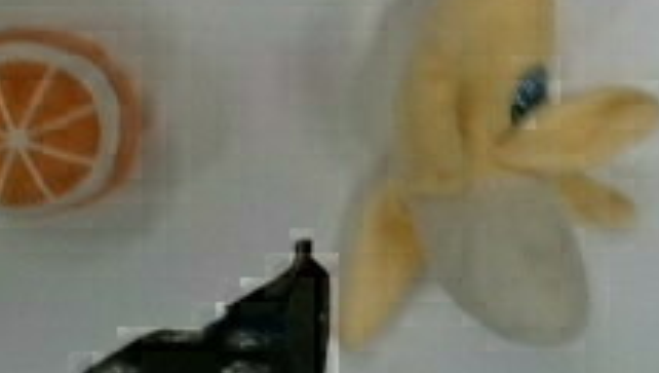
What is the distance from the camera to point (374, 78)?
308 mm

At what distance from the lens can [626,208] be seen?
29.6cm

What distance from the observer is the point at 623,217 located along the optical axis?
29.6 cm

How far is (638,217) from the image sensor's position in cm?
29.5
